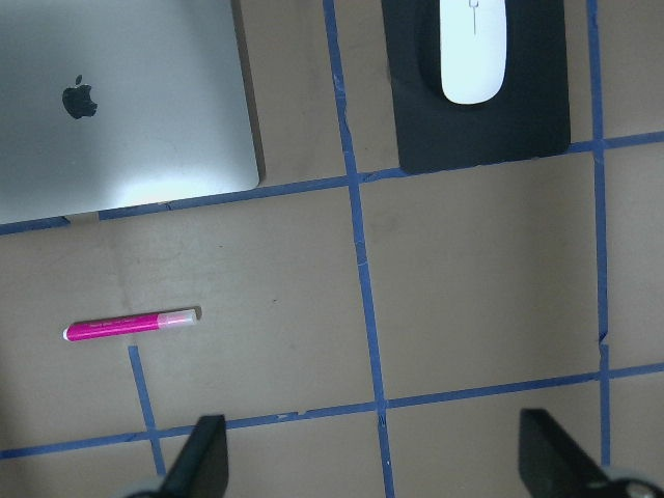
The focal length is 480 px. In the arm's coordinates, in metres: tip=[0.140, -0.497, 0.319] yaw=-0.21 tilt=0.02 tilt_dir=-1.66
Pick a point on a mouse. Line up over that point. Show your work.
Mouse: pixel (473, 52)
Where the gripper would land: (346, 266)
Error right in the picture ≈ 0.114 m
Error up in the picture ≈ 0.191 m
Picture right, in the arm's axes = (cos(yaw), sin(yaw)) = (cos(-0.21), sin(-0.21)) = (0.978, -0.208)
Picture up, in the arm's axes = (-sin(yaw), cos(yaw)) = (0.208, 0.978)
Move = error right × picture right + error up × picture up = 0.114 × (0.978, -0.208) + 0.191 × (0.208, 0.978) = (0.151, 0.163) m
Goal = tip + move = (0.140, -0.497) + (0.151, 0.163) = (0.291, -0.334) m
Distance to move = √(0.151² + 0.163²) = 0.222 m
Lined up to begin with (within 0.02 m)? 0.222 ≥ 0.02, so no
